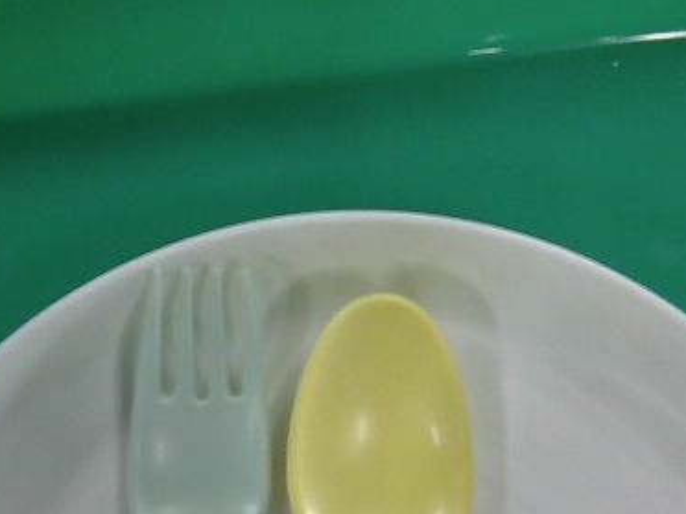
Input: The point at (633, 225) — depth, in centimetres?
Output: 16.9 centimetres
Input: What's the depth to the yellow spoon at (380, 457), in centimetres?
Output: 14.8 centimetres
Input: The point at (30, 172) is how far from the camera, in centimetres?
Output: 16.7 centimetres
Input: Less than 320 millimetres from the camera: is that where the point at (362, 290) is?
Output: yes
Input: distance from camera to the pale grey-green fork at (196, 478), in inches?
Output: 5.9 inches
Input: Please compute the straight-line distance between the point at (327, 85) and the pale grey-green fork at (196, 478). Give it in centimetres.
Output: 8.0 centimetres
